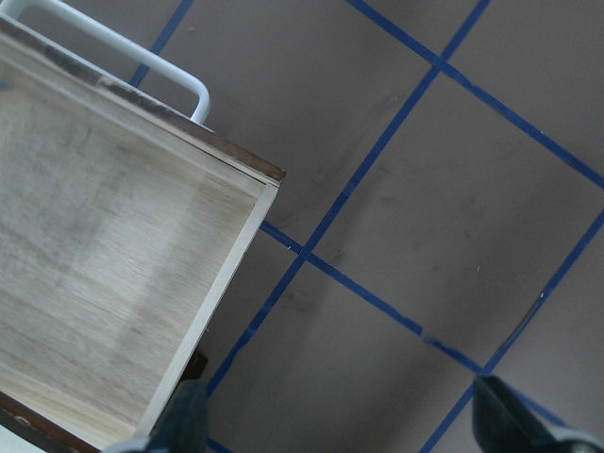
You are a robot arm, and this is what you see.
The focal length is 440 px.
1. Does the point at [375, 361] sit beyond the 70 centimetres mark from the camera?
No.
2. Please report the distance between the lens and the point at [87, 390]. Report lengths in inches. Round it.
It's roughly 14 inches from the lens.
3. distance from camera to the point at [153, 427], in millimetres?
About 313 millimetres from the camera.
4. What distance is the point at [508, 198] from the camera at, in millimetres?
454 millimetres.
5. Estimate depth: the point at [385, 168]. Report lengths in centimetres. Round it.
Looks like 45 centimetres.
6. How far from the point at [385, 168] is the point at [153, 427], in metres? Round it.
It's about 0.31 metres.
